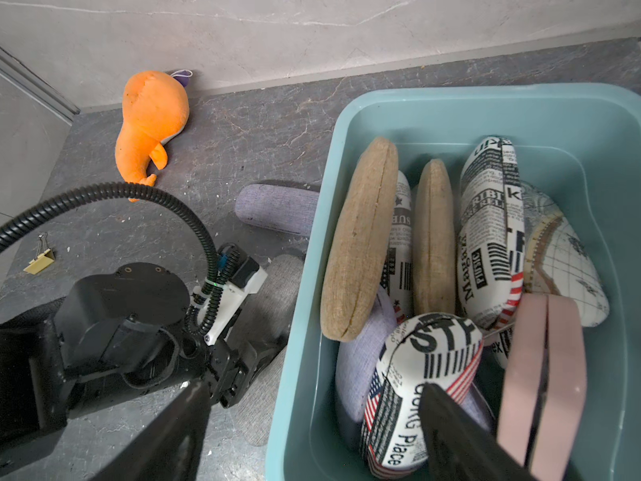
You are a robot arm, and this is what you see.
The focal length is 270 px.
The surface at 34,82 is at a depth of 24.5 in.
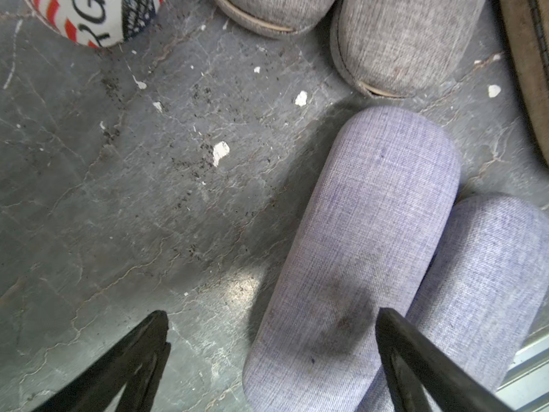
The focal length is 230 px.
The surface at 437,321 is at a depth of 4.6 in.
